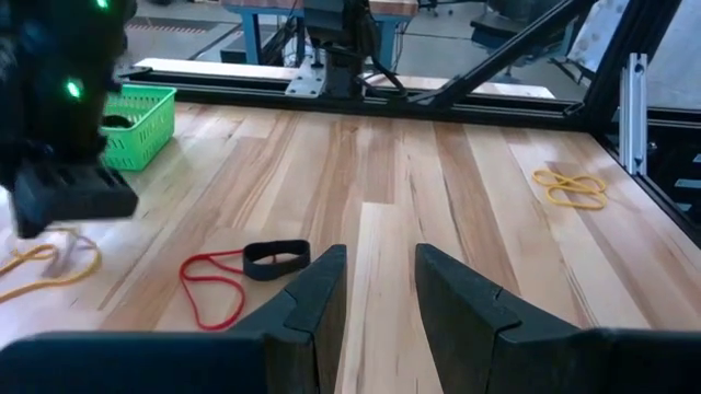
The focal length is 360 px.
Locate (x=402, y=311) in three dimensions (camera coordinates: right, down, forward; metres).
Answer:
(0.037, 0.082, 0.260)

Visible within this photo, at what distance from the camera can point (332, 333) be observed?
7.2 centimetres

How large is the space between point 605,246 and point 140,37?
4418 millimetres

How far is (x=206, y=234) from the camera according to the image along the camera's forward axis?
314 millimetres

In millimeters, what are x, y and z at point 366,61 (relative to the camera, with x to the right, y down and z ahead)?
(19, -195, 498)

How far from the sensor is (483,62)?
47.1 cm

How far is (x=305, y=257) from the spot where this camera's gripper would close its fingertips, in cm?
18.2

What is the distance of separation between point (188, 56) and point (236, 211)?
342.4cm

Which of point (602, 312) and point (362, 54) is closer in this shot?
point (602, 312)

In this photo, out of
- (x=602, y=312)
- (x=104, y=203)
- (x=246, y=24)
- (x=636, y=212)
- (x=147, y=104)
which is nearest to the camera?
(x=104, y=203)

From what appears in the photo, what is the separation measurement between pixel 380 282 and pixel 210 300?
0.422 ft

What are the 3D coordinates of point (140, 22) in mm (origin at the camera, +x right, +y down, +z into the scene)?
(-2462, -2066, 4077)

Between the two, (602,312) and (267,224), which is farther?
(267,224)

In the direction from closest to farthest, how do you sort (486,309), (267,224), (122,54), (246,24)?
(486,309), (122,54), (267,224), (246,24)

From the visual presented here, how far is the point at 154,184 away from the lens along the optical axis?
0.370m

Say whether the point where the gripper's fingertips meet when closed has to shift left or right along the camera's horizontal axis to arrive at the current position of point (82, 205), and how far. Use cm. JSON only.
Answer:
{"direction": "left", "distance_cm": 16.5}

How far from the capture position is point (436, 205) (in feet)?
1.188

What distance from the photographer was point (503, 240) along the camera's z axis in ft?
1.065

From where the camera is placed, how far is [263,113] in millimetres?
514

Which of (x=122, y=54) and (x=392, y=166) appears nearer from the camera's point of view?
(x=122, y=54)

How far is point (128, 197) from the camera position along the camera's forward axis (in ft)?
0.726

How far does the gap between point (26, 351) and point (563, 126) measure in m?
0.592

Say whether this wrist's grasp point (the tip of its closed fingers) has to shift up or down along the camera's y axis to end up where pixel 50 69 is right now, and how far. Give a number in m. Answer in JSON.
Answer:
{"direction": "up", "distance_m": 0.097}

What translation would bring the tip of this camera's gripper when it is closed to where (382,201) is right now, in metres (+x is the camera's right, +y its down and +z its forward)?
(0.020, -0.017, 0.253)

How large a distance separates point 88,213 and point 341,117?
35.9 centimetres

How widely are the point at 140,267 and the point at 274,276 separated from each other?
0.358ft

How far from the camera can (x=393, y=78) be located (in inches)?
21.10
